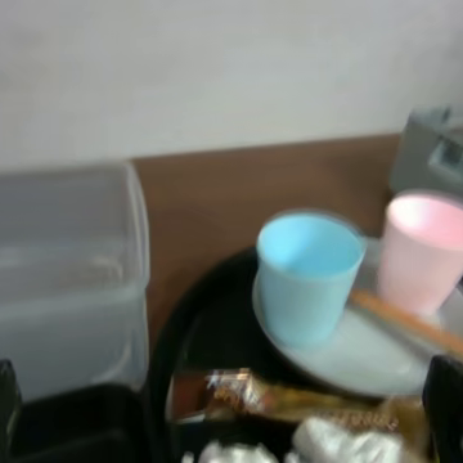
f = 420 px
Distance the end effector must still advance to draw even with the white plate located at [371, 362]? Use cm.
about 17.7 cm
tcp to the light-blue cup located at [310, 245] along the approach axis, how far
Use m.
about 0.237 m
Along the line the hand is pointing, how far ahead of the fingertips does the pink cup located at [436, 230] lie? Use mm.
about 258 mm
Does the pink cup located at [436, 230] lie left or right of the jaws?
right
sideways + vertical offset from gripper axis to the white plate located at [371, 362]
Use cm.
right by 11.5 cm, down by 16.2 cm
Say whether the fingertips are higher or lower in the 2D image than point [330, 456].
higher
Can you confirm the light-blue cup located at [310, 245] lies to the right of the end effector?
yes
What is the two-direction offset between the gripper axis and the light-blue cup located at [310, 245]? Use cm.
right by 7.1 cm, down by 9.0 cm
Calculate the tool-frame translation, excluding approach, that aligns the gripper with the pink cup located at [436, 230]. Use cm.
right by 18.6 cm, down by 8.7 cm
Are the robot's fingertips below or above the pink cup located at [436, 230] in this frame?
below
